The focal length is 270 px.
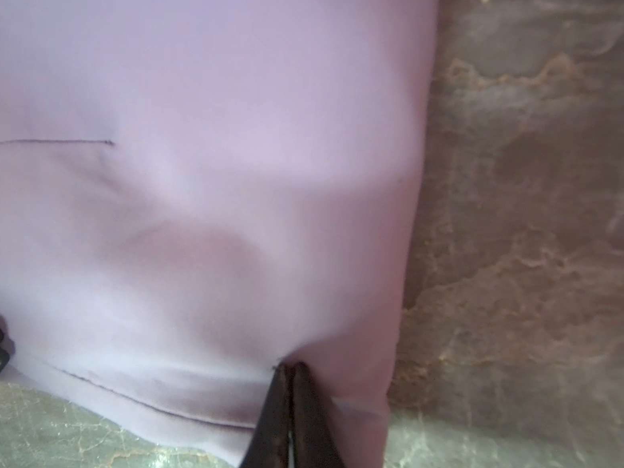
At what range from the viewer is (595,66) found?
7.5 cm

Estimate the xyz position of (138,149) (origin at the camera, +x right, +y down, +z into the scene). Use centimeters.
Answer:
(-5.7, -2.6, 8.2)

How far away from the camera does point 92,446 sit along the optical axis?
13.3cm

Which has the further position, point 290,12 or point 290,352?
point 290,352

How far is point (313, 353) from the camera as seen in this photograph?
0.311 feet

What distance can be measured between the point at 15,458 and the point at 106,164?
195 mm

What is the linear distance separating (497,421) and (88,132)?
0.162m

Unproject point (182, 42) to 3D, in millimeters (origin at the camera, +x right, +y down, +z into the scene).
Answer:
(-39, -53, 76)

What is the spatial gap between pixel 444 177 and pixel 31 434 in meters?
0.242

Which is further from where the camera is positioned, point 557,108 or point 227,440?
point 227,440

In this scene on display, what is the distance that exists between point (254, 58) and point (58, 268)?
0.096 metres

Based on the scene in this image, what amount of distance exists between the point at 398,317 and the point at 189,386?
8.2cm

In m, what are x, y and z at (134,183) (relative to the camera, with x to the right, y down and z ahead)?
(-0.059, -0.016, 0.084)

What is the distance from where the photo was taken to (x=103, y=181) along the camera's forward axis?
8.5 cm

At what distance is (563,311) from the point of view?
86 millimetres

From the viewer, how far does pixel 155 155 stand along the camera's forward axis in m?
0.082

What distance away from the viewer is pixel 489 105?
0.080 meters

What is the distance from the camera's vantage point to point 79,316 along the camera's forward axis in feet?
0.304

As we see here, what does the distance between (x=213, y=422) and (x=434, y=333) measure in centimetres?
9.0

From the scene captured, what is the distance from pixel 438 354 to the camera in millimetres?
94
